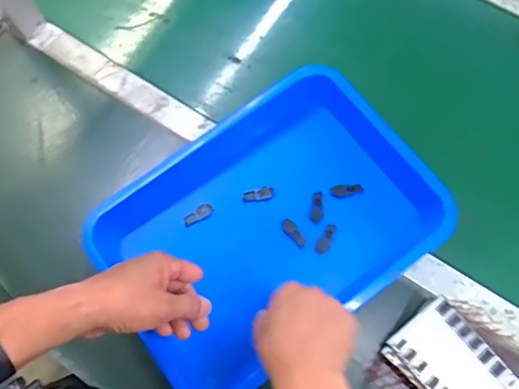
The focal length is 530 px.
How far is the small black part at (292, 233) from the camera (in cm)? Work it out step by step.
Opposite edges: (282, 221), (305, 244)
Actual size ≈ 3.8 cm
Size in pixels = √((305 - 282)² + (244 - 221)²) = 33 px
Depth = focal length × actual size / size in pixels = 530 × 3.8 / 33 = 61.0 cm
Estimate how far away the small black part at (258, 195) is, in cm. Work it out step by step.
Opposite edges: (242, 198), (273, 192)
Actual size ≈ 3.9 cm
Size in pixels = √((273 - 242)² + (198 - 192)²) = 32 px
Depth = focal length × actual size / size in pixels = 530 × 3.9 / 32 = 64.6 cm
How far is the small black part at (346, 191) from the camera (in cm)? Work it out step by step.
Opposite edges: (330, 191), (363, 190)
Actual size ≈ 4.1 cm
Size in pixels = √((363 - 330)² + (191 - 190)²) = 33 px
Depth = focal length × actual size / size in pixels = 530 × 4.1 / 33 = 65.8 cm
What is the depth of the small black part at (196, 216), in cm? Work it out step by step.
Opposite edges: (183, 221), (212, 207)
Actual size ≈ 3.9 cm
Size in pixels = √((212 - 183)² + (221 - 207)²) = 32 px
Depth = focal length × actual size / size in pixels = 530 × 3.9 / 32 = 64.6 cm
